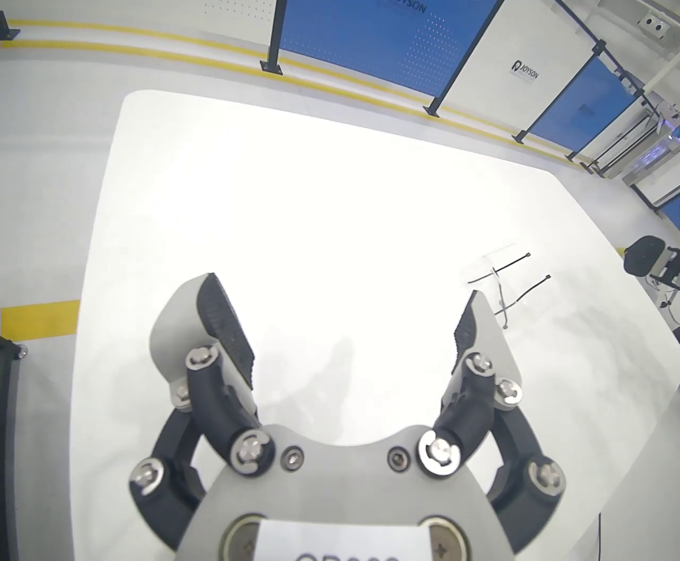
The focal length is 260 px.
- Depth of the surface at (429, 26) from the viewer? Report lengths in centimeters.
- The camera is 173.8cm from the surface at (429, 26).
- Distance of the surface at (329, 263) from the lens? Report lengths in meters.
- It's roughly 0.249m from the lens.
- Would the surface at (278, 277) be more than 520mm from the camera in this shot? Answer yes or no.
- no
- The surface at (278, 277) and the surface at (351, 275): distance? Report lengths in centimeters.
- Just about 7.3cm.
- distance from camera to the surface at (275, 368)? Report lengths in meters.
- I'd estimate 0.179m.
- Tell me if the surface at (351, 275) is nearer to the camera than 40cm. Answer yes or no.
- yes
